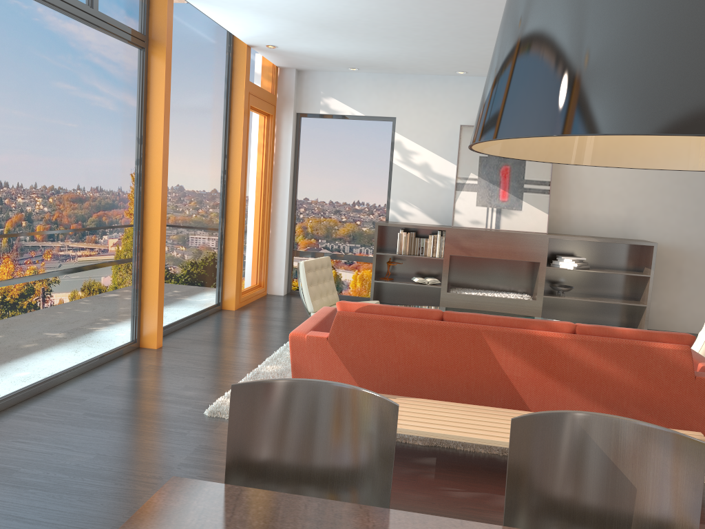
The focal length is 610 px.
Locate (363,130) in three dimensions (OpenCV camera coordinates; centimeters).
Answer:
(15, -178, 847)

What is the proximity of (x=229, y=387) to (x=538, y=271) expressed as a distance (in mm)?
4418

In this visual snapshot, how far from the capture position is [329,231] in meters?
8.69

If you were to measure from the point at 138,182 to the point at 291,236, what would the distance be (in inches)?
142

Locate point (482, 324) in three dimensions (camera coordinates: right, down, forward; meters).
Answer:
(0.77, 0.38, 3.61)

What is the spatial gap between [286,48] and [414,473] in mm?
5384

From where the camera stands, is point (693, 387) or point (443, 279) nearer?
point (693, 387)

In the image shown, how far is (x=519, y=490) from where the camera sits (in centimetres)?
162

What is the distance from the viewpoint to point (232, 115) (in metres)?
7.21

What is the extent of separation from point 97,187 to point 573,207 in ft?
19.3

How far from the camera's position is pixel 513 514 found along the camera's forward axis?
1608 mm

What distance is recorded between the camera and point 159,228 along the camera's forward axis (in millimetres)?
5402

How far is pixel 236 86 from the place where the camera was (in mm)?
7162

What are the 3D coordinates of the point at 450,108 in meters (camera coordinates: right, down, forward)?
(1.31, -2.02, 8.17)

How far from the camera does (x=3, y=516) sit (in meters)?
2.70

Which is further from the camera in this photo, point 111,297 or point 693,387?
point 111,297

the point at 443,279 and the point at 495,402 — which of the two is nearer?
the point at 495,402

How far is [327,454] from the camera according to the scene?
1.78m

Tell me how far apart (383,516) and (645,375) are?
2.46 metres

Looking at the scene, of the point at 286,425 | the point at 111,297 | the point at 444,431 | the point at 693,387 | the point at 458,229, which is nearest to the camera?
the point at 286,425

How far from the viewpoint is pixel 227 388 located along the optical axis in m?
4.59

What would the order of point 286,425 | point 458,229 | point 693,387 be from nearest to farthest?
point 286,425
point 693,387
point 458,229

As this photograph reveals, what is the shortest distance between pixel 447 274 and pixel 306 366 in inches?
165
